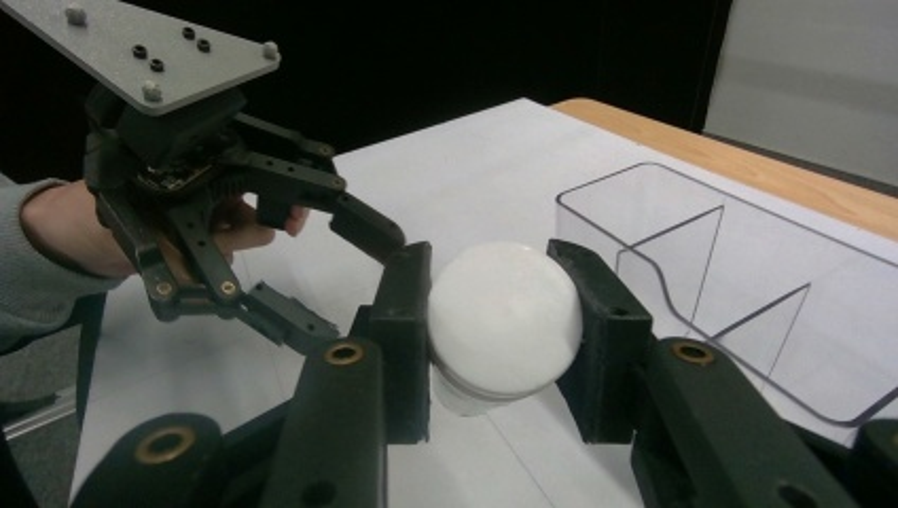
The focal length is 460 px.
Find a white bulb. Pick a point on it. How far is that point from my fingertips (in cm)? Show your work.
Where the fingertips would meet: at (484, 280), depth ≈ 11.2 cm
White bulb: at (503, 301), depth ≈ 8.4 cm
Forward = object depth − fingertip depth = 8.4 − 11.2 = -2.8 cm
Right of the fingertips ≈ 0.1 cm
Down from the fingertips ≈ 0.2 cm
Distance = √(forward² + right² + down²) = √((-2.8)² + 0.1² + 0.2²) = 2.8 cm
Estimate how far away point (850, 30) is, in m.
1.250
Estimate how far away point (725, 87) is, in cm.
160.4
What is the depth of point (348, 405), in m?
0.058
